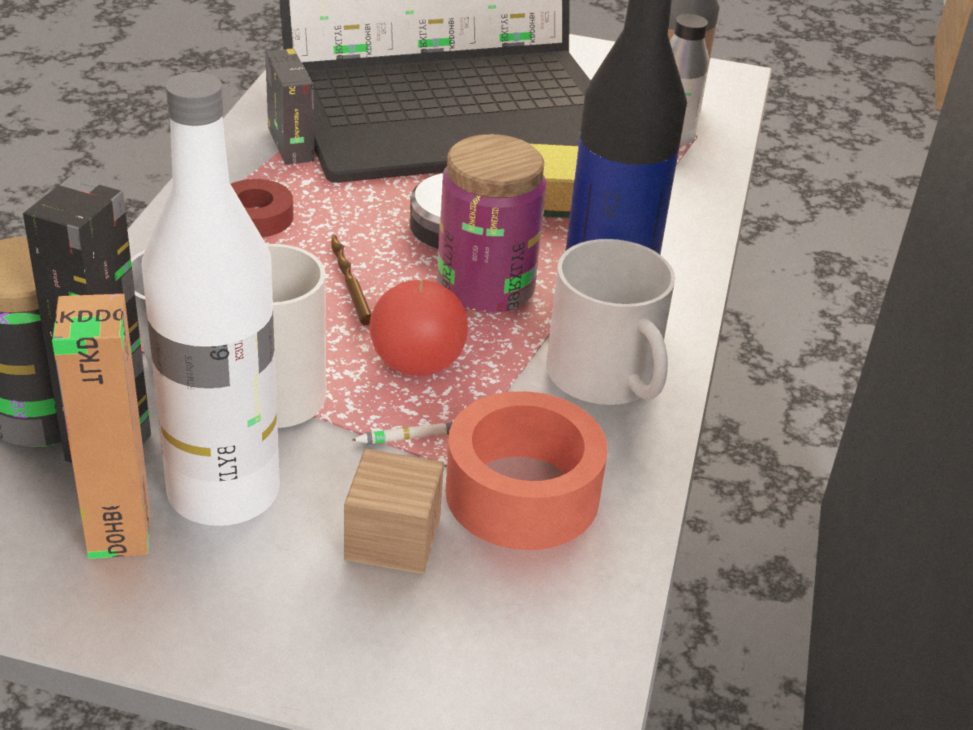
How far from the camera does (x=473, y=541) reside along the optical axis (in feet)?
2.98

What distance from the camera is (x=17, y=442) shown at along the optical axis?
94.0 cm

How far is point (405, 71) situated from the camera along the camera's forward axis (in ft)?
4.59

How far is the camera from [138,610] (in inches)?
33.15

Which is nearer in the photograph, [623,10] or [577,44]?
[577,44]

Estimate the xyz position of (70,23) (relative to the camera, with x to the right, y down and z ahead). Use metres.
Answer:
(-0.870, -0.713, 2.856)

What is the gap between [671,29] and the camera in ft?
4.36

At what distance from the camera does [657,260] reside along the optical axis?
1026 millimetres

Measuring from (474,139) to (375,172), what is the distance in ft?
0.65

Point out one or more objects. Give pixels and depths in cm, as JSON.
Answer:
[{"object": "box", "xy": [289, 106], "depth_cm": 122.8}, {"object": "block", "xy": [392, 511], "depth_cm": 85.0}]

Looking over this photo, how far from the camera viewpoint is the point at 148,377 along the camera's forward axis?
40.01 inches

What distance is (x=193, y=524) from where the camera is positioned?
902 mm

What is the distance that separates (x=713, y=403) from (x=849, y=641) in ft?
2.29

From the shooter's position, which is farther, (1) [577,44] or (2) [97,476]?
(1) [577,44]

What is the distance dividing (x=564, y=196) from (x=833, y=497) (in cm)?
72.0

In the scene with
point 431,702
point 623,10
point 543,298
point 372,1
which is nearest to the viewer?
point 431,702

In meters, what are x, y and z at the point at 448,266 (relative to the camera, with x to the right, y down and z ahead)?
(-0.030, -0.078, 1.087)

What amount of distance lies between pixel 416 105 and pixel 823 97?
66.45 inches
